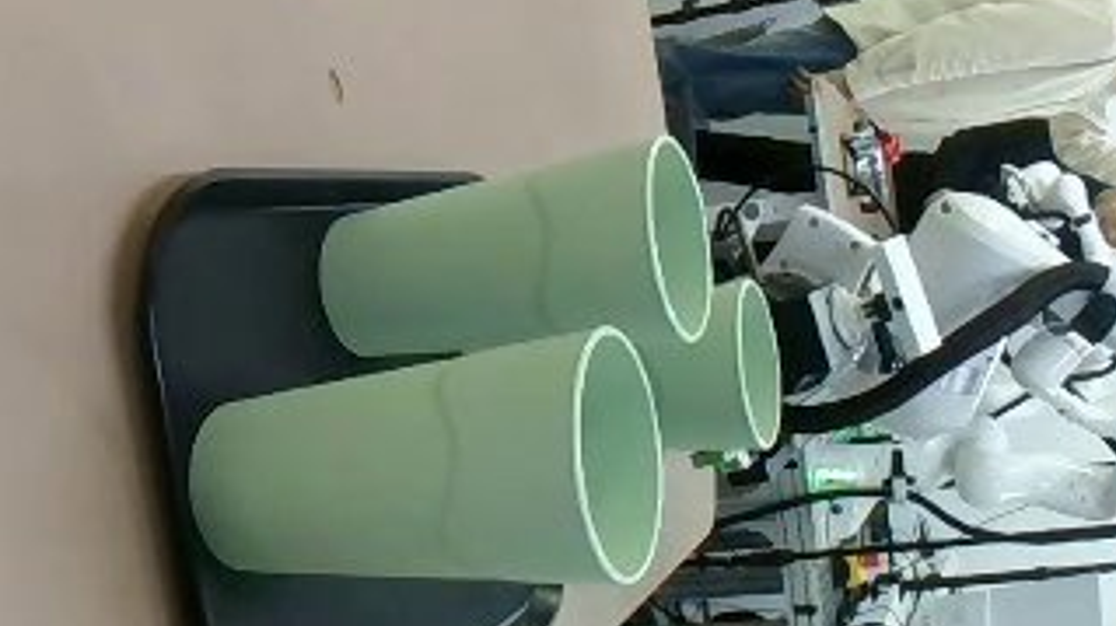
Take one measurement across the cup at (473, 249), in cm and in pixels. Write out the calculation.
True span ≈ 16.2 cm
Edges: (321, 259), (705, 236)
Span in pixels = sqrt((705 - 321)^2 + (259 - 236)^2) = 385 px
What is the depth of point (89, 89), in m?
0.411
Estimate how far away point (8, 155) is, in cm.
36.9
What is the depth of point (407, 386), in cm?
40.9
